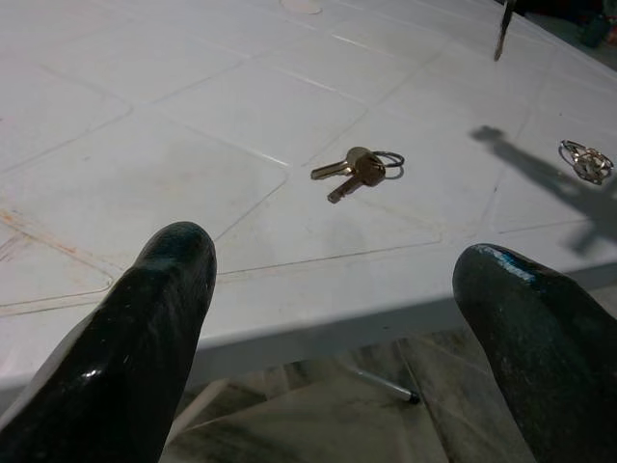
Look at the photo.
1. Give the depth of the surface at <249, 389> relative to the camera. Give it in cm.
I'd estimate 86.4 cm.
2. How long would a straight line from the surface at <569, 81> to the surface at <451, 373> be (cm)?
Straight line: 73.2 cm.
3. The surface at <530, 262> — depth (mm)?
That's 86 mm.
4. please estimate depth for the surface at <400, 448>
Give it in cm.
Somewhere near 83.8 cm.
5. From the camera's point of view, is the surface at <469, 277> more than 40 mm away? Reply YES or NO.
YES
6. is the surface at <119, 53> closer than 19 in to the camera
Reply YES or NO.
YES
